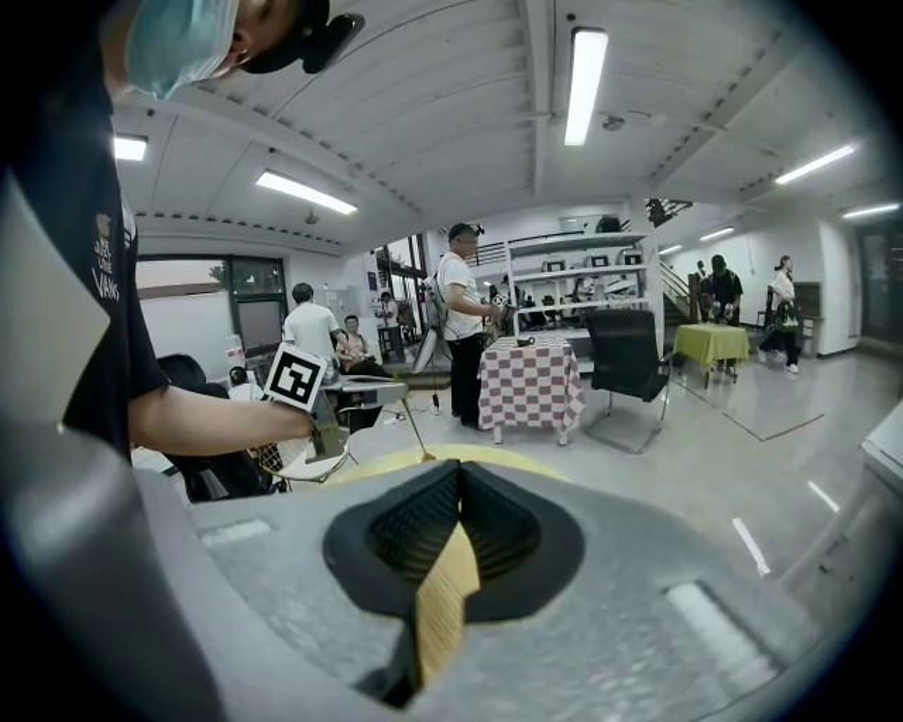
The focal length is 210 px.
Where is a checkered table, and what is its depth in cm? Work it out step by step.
Pixel: (529, 381)
Endpoints: (480, 390), (582, 390)
Apparent size = 582 - 480 = 102 px
True size ≈ 71.3 cm
Distance from the camera = focal length · true size / apparent size = 210 · 71.3 / 102 = 146.8 cm
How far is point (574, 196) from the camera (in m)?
2.632
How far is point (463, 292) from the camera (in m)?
1.495
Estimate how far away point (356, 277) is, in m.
4.501
